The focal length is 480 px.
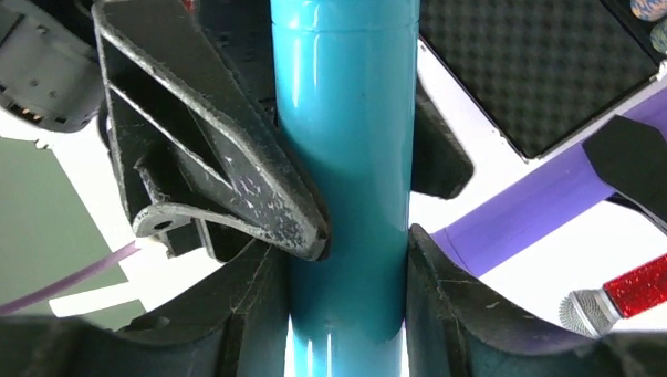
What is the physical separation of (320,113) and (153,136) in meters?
0.075

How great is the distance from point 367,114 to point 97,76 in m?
0.175

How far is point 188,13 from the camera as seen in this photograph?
0.117 m

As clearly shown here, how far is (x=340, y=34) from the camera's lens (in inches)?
3.60

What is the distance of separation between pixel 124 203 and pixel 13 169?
6.198 feet

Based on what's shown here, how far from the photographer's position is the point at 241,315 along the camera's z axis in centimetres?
8.0

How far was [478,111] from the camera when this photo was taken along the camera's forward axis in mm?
717

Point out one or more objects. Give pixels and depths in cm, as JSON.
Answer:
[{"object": "purple microphone", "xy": [577, 184], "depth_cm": 24.3}]

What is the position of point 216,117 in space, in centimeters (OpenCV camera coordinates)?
(-2.5, -1.5, 10.2)

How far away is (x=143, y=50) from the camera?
10.8 cm

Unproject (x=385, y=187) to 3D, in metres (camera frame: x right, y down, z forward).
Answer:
(0.012, 0.000, 0.107)

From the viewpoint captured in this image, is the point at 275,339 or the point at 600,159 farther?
the point at 600,159

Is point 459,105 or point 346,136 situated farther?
point 459,105

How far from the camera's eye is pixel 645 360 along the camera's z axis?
33mm

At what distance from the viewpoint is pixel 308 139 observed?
0.103 metres

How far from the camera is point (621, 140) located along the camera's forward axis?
0.232 metres

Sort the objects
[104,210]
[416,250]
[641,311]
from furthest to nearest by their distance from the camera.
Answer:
[104,210]
[641,311]
[416,250]

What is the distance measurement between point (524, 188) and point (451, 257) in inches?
2.14
